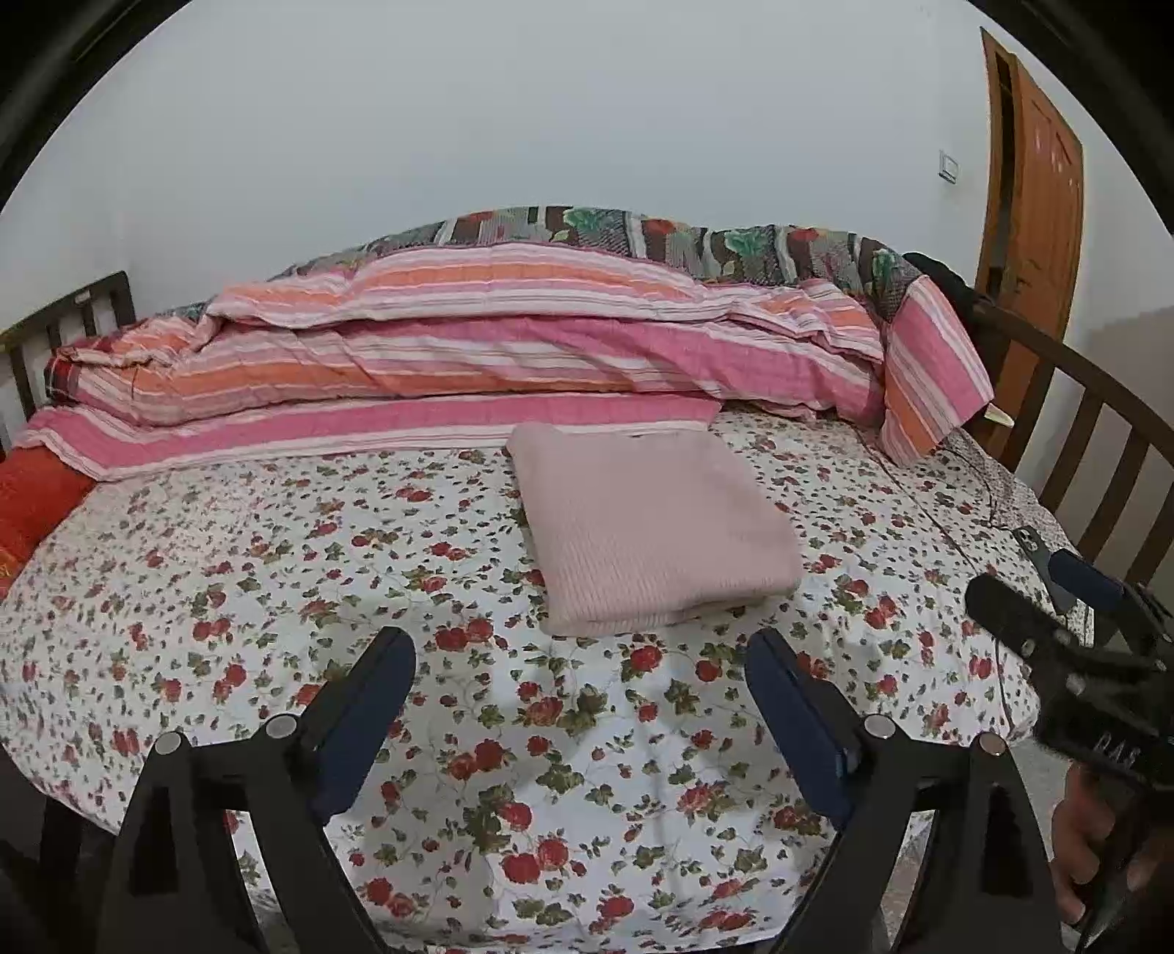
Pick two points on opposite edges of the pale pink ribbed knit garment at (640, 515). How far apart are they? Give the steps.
Actual size: about 19.4 cm
Opposite edges: (533, 536), (760, 492)
Size in pixels = sqrt((760 - 533)^2 + (536 - 492)^2) = 231 px
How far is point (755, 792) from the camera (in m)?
0.239
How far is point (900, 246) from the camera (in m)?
0.665
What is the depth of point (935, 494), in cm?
50.7
